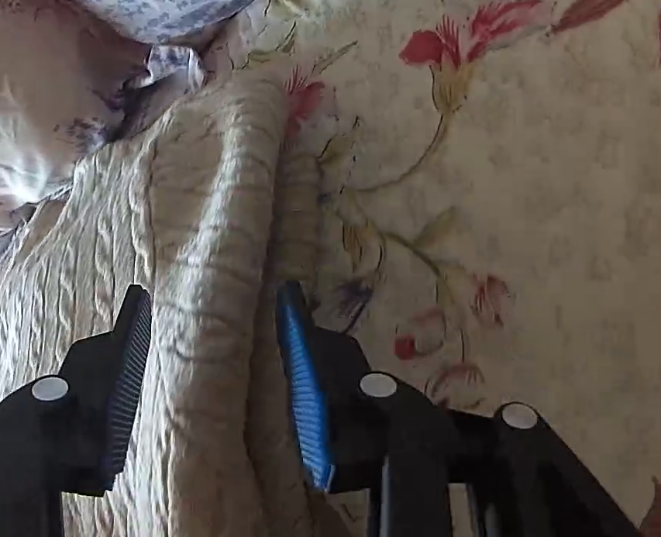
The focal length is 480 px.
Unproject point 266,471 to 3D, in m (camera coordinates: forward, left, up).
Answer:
(0.125, 0.015, -0.058)

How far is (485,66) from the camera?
13.8 centimetres

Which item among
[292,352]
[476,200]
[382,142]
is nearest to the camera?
[292,352]

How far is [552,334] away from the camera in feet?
0.384

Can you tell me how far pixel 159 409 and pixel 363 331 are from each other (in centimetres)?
6.8

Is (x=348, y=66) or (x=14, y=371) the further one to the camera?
(x=14, y=371)

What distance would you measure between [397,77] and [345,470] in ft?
0.437

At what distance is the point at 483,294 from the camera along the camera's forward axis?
0.435 ft

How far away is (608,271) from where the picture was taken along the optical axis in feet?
0.359

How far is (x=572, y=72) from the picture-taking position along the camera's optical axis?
119 mm

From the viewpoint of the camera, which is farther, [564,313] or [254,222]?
[254,222]

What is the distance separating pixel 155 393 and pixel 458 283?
0.094m

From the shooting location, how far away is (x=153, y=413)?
0.129 m

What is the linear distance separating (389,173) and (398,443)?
0.344 feet

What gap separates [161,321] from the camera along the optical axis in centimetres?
14.2

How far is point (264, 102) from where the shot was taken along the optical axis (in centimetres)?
16.0

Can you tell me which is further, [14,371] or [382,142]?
[14,371]

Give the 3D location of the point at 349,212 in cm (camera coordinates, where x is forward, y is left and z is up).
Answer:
(17.0, -0.7, 2.0)

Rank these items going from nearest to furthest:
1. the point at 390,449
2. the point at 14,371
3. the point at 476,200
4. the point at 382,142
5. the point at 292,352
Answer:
the point at 390,449 < the point at 292,352 < the point at 476,200 < the point at 382,142 < the point at 14,371

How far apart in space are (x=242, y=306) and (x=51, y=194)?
26.9cm

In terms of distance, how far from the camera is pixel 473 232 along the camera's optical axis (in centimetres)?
13.7

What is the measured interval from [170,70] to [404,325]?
7.63 inches

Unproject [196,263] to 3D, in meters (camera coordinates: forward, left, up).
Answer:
(0.139, 0.040, 0.001)
